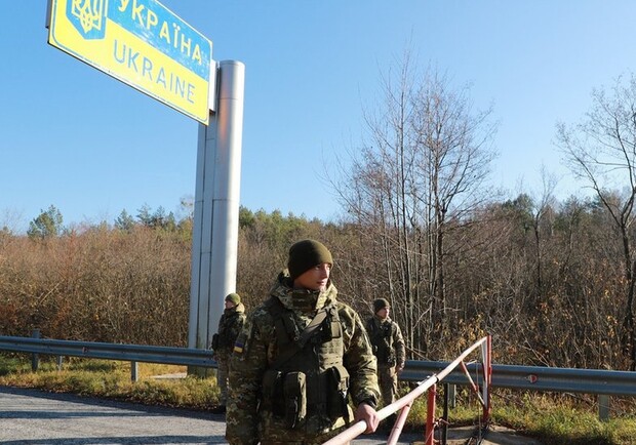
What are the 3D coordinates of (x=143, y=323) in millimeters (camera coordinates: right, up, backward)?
(-5648, -3263, -18250)

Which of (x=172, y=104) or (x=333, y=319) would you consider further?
(x=172, y=104)

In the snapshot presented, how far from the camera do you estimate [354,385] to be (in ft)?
9.66

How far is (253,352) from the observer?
2.75m

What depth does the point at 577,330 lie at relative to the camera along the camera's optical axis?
1429cm

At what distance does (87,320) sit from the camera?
18.0m

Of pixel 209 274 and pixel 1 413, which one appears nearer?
pixel 1 413

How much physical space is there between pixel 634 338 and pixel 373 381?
49.3ft

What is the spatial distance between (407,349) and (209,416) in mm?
4064

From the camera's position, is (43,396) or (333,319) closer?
(333,319)

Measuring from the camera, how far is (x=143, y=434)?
6387 mm

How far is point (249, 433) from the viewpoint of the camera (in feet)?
8.76

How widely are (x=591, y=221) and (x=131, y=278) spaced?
3161 cm

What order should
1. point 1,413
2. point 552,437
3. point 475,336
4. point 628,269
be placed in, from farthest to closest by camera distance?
point 628,269 → point 475,336 → point 1,413 → point 552,437

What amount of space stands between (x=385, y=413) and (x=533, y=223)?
36629 mm

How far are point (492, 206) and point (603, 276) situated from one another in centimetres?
718

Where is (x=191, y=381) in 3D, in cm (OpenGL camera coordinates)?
(-203, -256, -906)

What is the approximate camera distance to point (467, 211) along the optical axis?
1238 centimetres

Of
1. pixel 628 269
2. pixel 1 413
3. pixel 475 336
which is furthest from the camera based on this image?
pixel 628 269

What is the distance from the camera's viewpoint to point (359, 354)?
9.85 feet

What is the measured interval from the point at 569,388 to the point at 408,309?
5.74 m

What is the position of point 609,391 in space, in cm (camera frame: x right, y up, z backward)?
(312, -181, -605)

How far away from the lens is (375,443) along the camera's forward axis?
611cm
